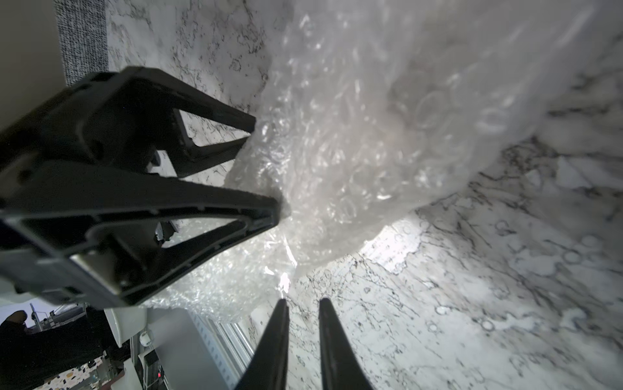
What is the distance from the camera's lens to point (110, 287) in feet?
0.283

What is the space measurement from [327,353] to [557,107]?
0.119 metres

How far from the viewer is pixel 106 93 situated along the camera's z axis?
10.4cm

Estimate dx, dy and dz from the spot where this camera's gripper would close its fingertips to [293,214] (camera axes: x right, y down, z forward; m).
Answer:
(-0.006, -0.039, 0.013)

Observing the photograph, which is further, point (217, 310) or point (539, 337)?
point (217, 310)

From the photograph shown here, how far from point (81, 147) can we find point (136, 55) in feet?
1.106

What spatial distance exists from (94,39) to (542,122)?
646 millimetres

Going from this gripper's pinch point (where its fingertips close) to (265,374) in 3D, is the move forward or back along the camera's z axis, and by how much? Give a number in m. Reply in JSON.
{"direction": "back", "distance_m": 0.036}

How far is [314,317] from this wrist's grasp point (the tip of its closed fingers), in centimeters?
10.6

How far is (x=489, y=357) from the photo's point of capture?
4.45 inches

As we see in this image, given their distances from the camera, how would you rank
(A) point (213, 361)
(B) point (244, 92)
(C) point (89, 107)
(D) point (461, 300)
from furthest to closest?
(A) point (213, 361) → (B) point (244, 92) → (D) point (461, 300) → (C) point (89, 107)

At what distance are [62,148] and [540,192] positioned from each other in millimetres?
192

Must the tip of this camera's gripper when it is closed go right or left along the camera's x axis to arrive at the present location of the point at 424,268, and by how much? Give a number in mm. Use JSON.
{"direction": "right", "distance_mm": 68}

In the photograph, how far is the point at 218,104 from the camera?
13.5 cm

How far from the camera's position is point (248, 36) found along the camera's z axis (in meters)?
0.177

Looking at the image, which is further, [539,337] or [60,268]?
[539,337]

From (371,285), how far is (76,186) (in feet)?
0.507

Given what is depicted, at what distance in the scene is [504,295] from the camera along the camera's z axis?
0.343 ft

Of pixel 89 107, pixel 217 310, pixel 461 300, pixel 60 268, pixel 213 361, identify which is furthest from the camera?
pixel 213 361

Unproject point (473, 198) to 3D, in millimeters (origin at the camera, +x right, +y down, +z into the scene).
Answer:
(82, 4, 105)

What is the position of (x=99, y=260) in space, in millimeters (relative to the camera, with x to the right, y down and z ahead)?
(-76, 24, 80)

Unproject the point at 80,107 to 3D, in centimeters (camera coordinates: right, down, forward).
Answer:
(-9.7, -3.3, 9.4)

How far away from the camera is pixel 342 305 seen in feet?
0.546

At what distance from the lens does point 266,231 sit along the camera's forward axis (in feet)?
0.385

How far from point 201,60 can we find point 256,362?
25.2cm

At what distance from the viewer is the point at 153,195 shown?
7.7 centimetres
